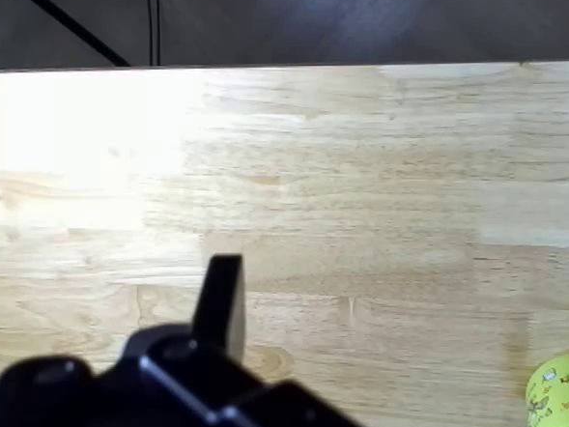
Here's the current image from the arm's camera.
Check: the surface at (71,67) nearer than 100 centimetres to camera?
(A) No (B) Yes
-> A
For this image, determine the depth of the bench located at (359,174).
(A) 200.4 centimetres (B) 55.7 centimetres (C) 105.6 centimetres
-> B
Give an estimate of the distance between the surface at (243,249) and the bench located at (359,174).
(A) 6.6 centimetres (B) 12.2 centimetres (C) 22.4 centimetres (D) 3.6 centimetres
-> B
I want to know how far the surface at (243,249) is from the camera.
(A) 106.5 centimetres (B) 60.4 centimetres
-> B
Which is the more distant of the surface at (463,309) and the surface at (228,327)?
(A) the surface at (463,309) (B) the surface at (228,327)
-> A
